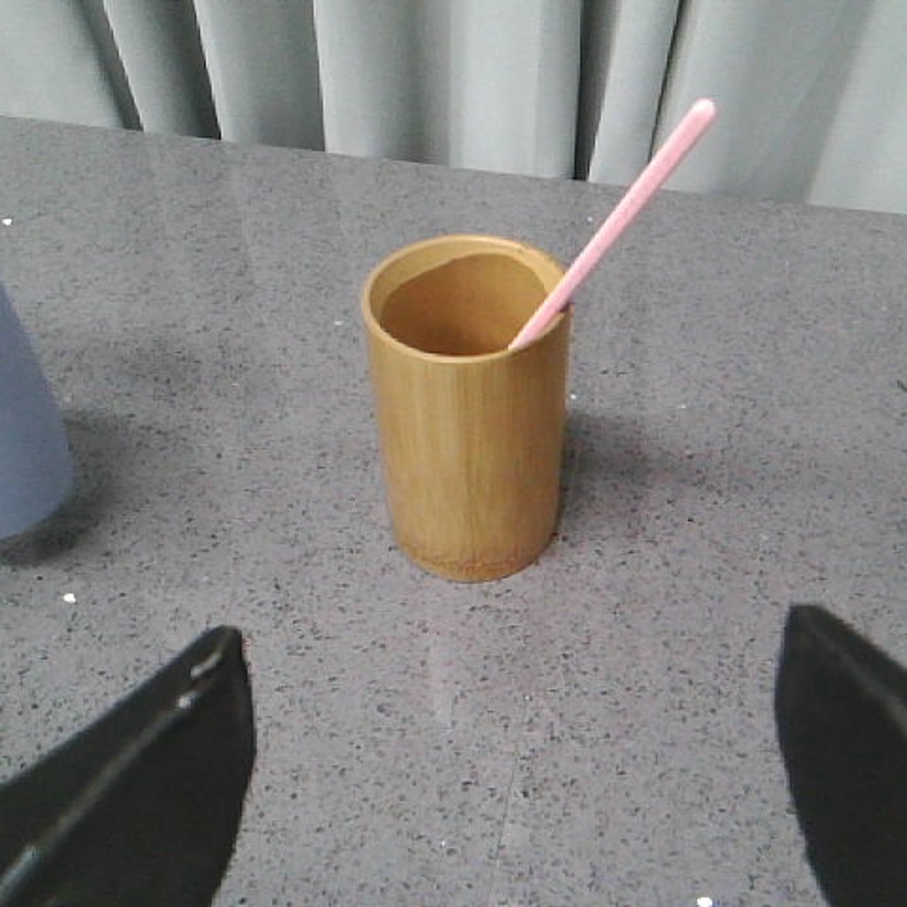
jaw alignment to the pink chopstick located at <700, 114> (m): right by 0.053 and up by 0.062
required lateral move for the bamboo cylinder located at <469, 410>: left
depth at the bamboo cylinder located at <469, 410> (m): 0.336
remaining stroke from fingertips to the pink chopstick located at <700, 114> (m): 0.197
